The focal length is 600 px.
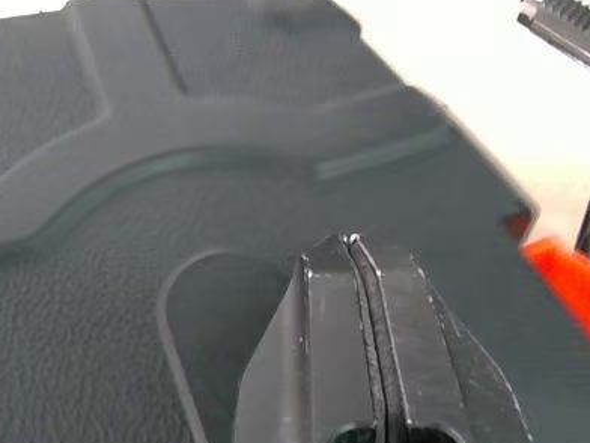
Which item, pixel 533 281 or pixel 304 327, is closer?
pixel 304 327

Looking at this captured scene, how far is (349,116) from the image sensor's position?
0.146 m

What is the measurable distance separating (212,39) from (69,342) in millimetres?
106

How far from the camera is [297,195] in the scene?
0.411 feet

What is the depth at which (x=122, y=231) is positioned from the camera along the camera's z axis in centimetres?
11.3

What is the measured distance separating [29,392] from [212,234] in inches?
1.65

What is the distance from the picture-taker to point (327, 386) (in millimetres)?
60

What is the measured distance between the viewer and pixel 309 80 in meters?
0.160

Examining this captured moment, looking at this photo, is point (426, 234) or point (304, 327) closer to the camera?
point (304, 327)

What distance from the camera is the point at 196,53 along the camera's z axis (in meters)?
0.169

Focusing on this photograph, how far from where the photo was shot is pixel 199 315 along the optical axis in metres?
0.100

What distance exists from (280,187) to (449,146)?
0.045 m

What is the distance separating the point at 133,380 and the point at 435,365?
0.167 feet

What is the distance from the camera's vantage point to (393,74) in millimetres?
163

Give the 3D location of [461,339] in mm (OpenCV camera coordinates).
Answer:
(19, 14, 68)

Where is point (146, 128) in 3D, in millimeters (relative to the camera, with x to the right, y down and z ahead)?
(-33, -21, 133)

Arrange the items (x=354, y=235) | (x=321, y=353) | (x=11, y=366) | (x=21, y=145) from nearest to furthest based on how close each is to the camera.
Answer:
(x=321, y=353) < (x=11, y=366) < (x=354, y=235) < (x=21, y=145)

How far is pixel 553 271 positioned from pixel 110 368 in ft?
0.287

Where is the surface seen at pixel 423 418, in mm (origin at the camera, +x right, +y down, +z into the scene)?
(13, 19, 58)

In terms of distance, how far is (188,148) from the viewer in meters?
0.129

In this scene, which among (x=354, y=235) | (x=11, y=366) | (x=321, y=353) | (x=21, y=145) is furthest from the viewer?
(x=21, y=145)

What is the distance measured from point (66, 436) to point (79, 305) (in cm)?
2.3
